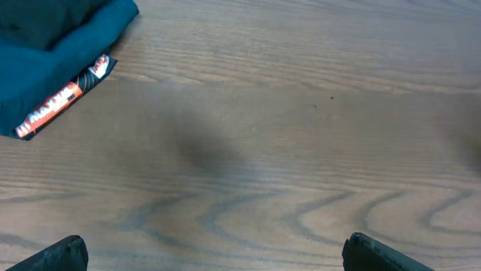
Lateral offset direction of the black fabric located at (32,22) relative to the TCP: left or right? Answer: left
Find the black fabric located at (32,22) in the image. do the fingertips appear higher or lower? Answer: lower
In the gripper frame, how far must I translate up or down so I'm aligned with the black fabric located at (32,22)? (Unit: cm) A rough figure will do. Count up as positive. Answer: +7
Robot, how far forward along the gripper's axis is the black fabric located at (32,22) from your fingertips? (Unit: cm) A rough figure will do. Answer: 27
